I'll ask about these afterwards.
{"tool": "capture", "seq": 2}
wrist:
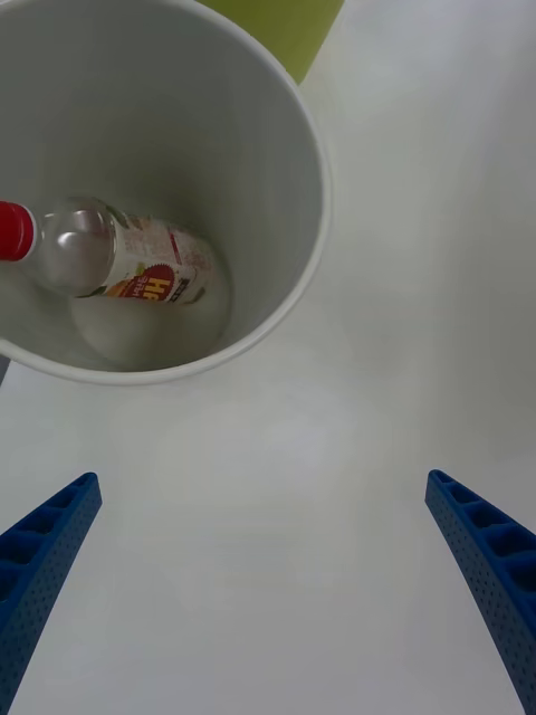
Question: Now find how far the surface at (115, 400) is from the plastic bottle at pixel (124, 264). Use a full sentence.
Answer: The straight-line distance between the plastic bottle at pixel (124, 264) and the surface at (115, 400) is 0.17 meters.

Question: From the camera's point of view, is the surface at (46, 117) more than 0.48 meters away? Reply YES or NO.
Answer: NO

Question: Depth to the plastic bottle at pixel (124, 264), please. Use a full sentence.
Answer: The camera depth at the plastic bottle at pixel (124, 264) is 0.29 meters.

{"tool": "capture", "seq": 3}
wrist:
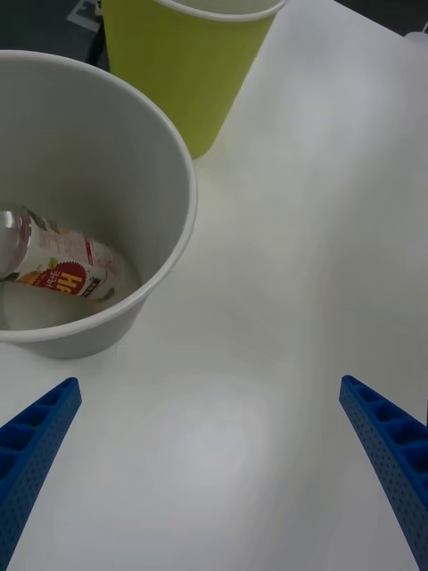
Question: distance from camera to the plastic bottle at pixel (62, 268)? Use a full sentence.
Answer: The plastic bottle at pixel (62, 268) lies at roughly 0.32 meters from the camera.

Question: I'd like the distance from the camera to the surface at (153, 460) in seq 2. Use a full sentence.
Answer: The camera depth at the surface at (153, 460) in seq 2 is 0.42 meters.

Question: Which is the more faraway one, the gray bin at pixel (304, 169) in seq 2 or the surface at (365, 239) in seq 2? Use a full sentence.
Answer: Depth comparison of the gray bin at pixel (304, 169) in seq 2 and the surface at (365, 239) in seq 2: the farther is the surface at (365, 239) in seq 2.

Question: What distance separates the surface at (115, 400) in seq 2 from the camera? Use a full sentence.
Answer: The surface at (115, 400) in seq 2 is at a depth of 0.42 meters.

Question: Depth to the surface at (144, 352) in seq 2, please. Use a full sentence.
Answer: The range from the camera to the surface at (144, 352) in seq 2 is 0.42 meters.

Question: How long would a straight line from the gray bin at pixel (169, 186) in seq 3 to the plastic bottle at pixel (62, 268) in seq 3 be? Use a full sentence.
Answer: distance from the gray bin at pixel (169, 186) in seq 3 to the plastic bottle at pixel (62, 268) in seq 3 is roughly 0.13 meters

